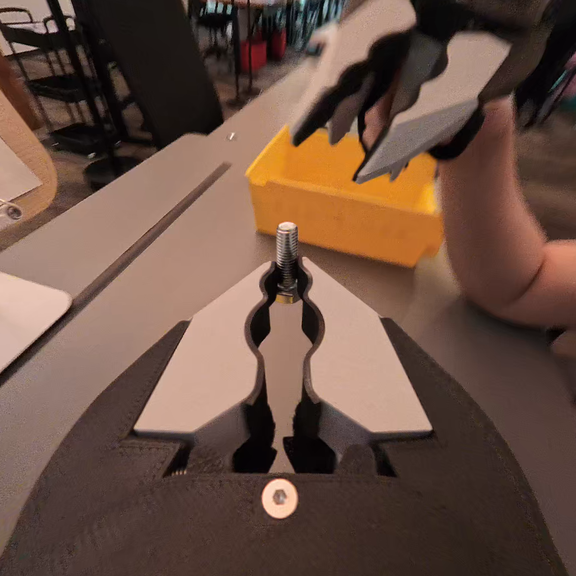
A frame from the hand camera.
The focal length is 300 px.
### What's the depth to pixel column 321, row 388?
a) 0.041 m b) 0.073 m c) 0.131 m d) 0.023 m
b)

### How far from pixel column 224, row 305 is pixel column 511, row 51?
a) 0.028 m b) 0.095 m c) 0.177 m d) 0.051 m
c)

### Tell which is farther away: pixel column 148, row 173 or pixel column 48, row 95.
a) pixel column 48, row 95 b) pixel column 148, row 173
a)

### What depth does the camera see pixel column 511, row 51 at?
a) 0.310 m b) 0.142 m c) 0.065 m
b)

### How far into the scene is pixel column 452, row 2, counting from the camera?
a) 0.311 m b) 0.151 m
b)

### Which is closest to the camera between pixel column 128, row 261 and pixel column 224, row 305?
a) pixel column 224, row 305 b) pixel column 128, row 261
a)

